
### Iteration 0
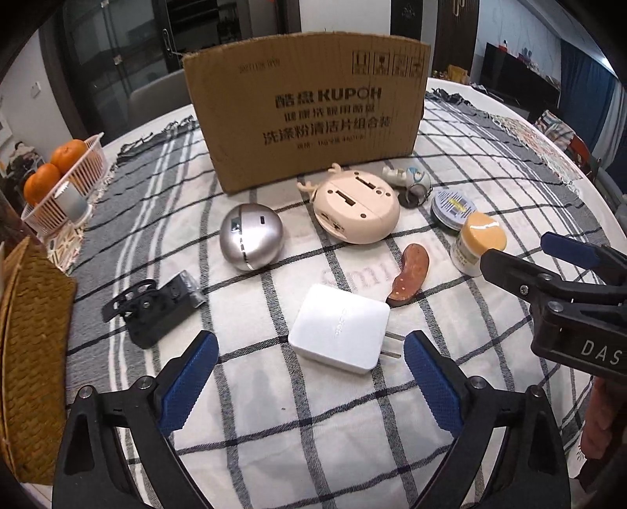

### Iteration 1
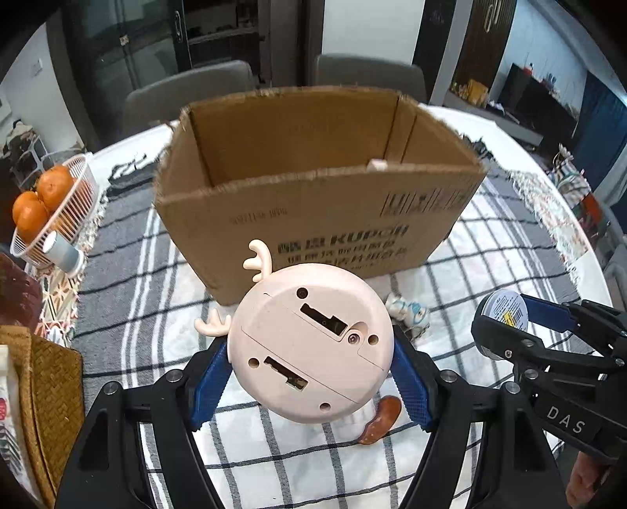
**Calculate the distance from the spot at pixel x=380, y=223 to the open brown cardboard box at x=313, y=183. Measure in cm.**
Around 6.7 centimetres

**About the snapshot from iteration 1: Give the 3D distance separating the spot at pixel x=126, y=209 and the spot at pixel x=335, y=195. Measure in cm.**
Around 36.1 centimetres

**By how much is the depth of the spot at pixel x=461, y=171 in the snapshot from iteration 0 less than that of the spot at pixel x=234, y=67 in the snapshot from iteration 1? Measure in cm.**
15.9 centimetres

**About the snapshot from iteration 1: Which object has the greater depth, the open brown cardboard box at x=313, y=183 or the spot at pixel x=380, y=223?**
The spot at pixel x=380, y=223

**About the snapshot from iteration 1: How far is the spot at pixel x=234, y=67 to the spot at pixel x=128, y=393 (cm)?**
Around 64.2 centimetres

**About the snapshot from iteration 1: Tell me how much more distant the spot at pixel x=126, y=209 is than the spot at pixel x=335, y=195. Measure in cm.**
Around 17.1 centimetres

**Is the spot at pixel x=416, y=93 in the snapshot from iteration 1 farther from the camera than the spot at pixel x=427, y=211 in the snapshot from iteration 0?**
Yep

